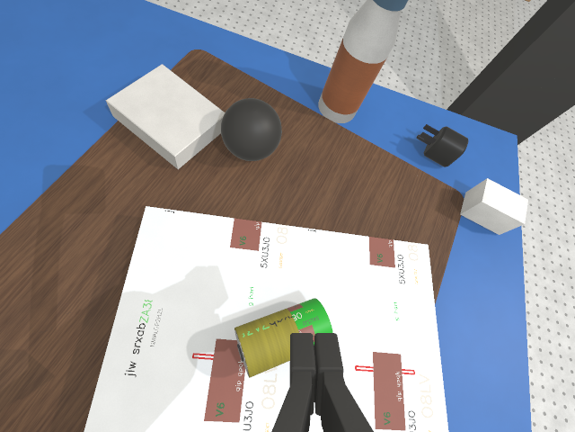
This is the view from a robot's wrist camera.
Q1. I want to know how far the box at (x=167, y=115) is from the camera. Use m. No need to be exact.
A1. 0.30 m

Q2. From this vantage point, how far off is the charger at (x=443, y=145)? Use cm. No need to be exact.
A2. 34 cm

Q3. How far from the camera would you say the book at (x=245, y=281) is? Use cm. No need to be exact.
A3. 25 cm

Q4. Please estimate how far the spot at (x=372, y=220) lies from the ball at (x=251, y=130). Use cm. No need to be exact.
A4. 15 cm

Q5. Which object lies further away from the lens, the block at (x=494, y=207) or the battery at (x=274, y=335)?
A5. the block

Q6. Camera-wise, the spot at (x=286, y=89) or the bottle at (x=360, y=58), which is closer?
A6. the bottle at (x=360, y=58)

